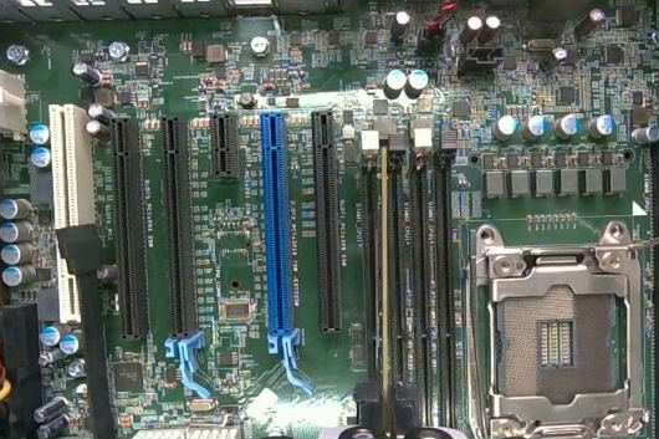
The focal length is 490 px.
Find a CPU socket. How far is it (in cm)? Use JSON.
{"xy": [556, 341], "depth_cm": 20.8}
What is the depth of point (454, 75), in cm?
20.6
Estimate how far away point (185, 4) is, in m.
0.19
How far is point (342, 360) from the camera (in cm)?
20.8
